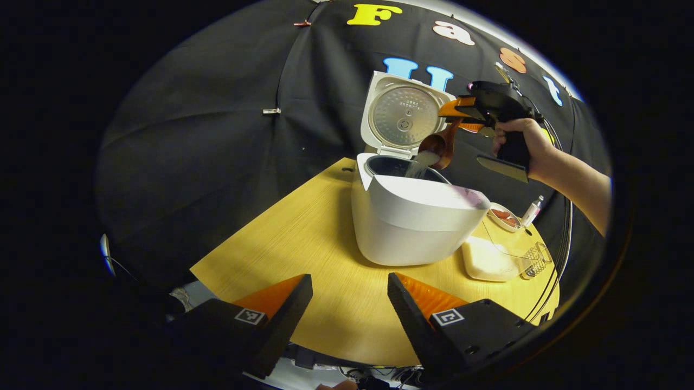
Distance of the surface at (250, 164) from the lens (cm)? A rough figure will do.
74cm.

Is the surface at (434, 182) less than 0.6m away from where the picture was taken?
Yep.

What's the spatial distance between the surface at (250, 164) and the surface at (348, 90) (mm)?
625mm.

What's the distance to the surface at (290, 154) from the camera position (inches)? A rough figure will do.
34in.

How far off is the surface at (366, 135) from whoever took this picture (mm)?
425mm.

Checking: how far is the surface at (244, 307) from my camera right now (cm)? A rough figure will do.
8cm.

